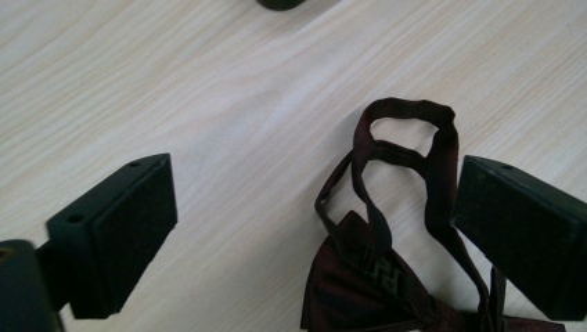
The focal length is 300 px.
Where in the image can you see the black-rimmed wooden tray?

No black-rimmed wooden tray visible.

